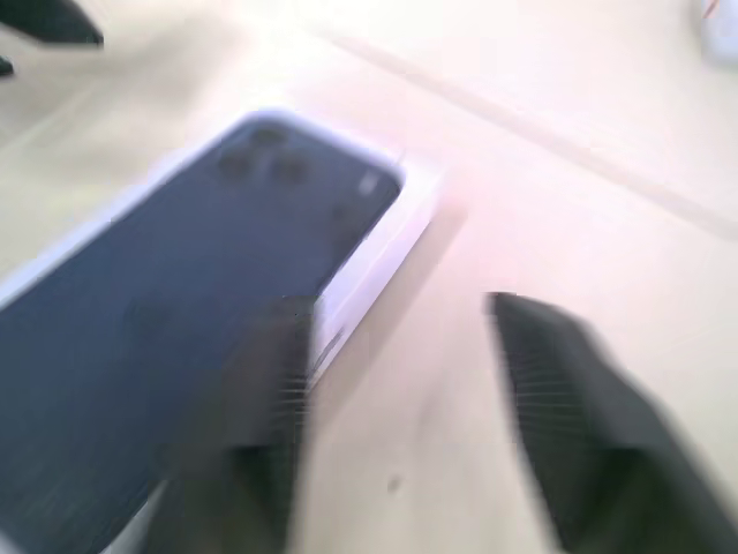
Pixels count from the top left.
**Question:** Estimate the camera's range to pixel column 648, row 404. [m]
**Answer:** It's 0.065m away.

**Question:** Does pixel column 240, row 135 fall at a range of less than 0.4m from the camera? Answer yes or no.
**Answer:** yes

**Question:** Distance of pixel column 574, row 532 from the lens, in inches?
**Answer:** Roughly 2.6in from the viewpoint.

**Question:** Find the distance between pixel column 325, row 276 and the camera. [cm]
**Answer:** Roughly 14.2cm.

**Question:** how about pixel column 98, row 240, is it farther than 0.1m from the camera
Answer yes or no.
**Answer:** yes

